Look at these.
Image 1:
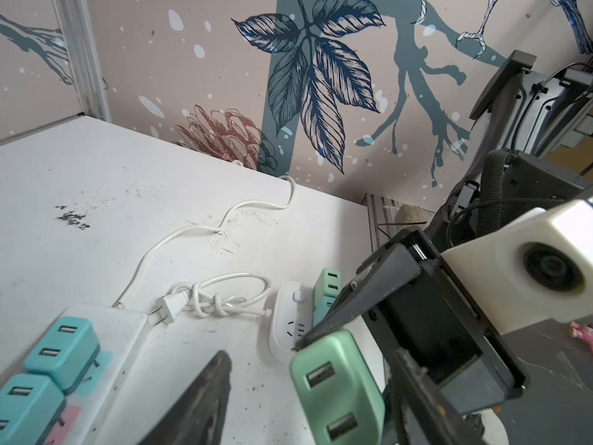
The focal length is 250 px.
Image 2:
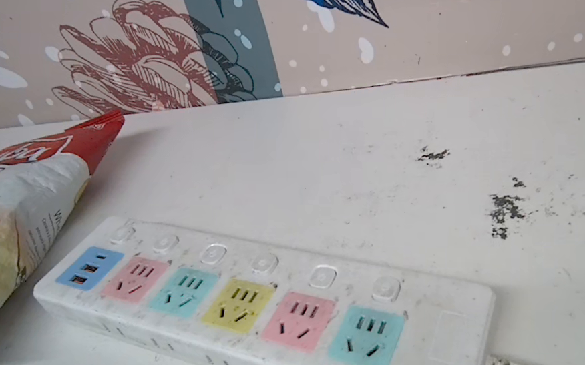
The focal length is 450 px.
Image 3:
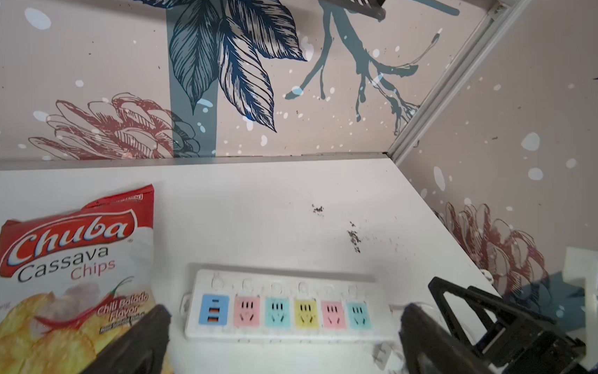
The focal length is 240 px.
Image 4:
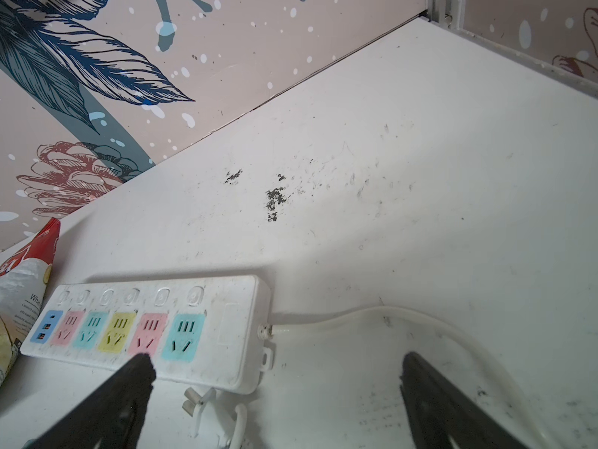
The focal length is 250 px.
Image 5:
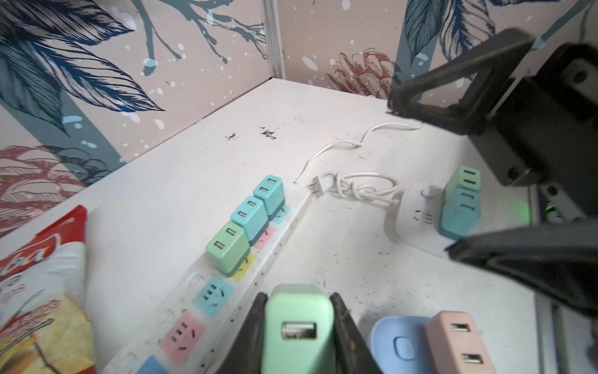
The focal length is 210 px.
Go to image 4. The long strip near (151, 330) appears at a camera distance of 21.4 cm.
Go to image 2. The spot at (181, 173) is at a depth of 47.5 cm.
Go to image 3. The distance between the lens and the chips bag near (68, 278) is 24.6 cm.
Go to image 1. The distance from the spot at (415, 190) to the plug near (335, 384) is 63.1 cm.
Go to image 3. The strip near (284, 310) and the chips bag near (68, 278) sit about 25.6 cm from each other.
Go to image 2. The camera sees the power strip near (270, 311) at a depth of 26.4 cm.
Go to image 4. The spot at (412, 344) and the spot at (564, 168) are 16.8 cm apart.
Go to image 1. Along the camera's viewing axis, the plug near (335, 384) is 10.1 cm out.
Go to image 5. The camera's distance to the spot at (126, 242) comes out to 33.2 cm.
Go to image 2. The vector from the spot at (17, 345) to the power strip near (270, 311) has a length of 19.8 cm.
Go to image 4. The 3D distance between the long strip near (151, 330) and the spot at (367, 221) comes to 21.4 cm.
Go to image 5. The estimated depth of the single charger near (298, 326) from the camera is 7.6 cm.
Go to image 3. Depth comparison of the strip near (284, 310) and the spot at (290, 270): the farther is the spot at (290, 270).
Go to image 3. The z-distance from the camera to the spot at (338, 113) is 60.2 cm.
